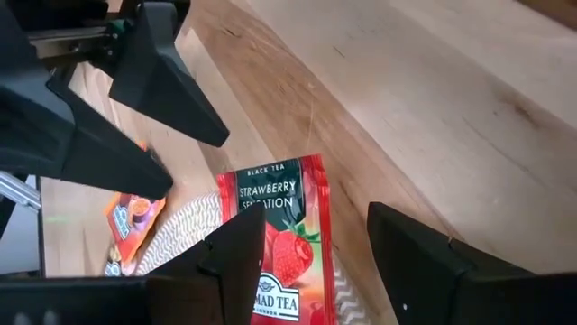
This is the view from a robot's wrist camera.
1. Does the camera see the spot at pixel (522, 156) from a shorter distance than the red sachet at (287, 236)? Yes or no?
Yes.
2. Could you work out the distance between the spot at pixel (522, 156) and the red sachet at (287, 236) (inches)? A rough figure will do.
3 inches.
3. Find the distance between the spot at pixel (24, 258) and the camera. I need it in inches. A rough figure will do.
107 inches.
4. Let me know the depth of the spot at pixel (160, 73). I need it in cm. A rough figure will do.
15 centimetres.
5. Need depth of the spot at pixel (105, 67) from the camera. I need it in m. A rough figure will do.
0.16 metres.
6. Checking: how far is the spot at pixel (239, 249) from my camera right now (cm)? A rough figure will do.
7 centimetres.
